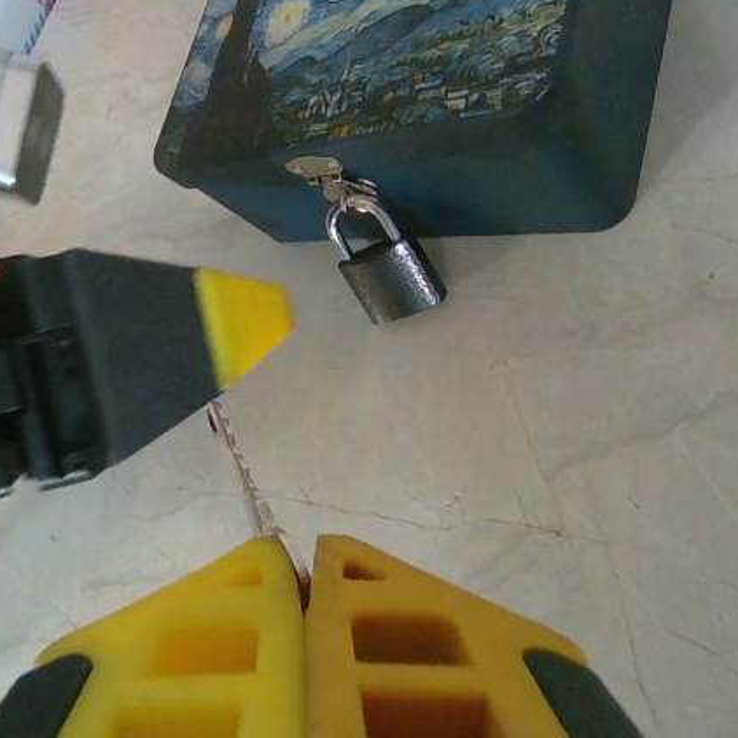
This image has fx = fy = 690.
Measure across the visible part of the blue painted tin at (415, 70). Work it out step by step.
True size ≈ 18.4 cm
Endpoints: (182, 70), (658, 70)
Size in pixels = 658 − 182 = 476 px
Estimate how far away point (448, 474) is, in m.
0.234
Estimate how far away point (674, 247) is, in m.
0.212
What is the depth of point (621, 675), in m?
0.181
